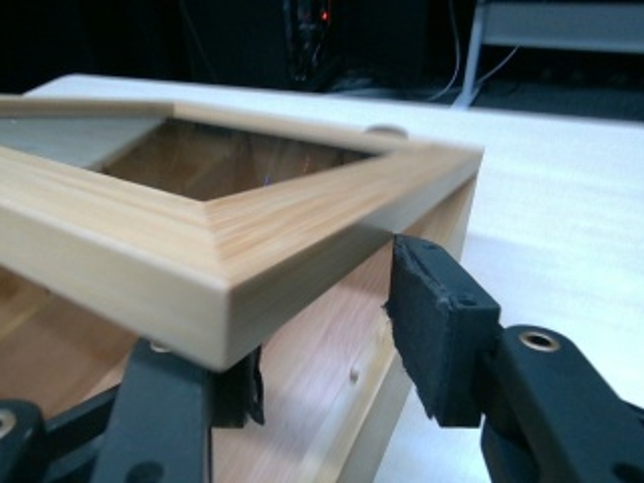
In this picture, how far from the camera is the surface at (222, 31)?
168.0 centimetres.

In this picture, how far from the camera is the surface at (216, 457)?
20.3 centimetres.

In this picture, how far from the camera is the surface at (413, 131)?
45.0 centimetres.

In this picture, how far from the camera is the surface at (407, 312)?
8.8 centimetres.

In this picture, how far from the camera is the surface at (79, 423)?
6.0 centimetres.

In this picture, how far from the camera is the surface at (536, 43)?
178.3 centimetres.

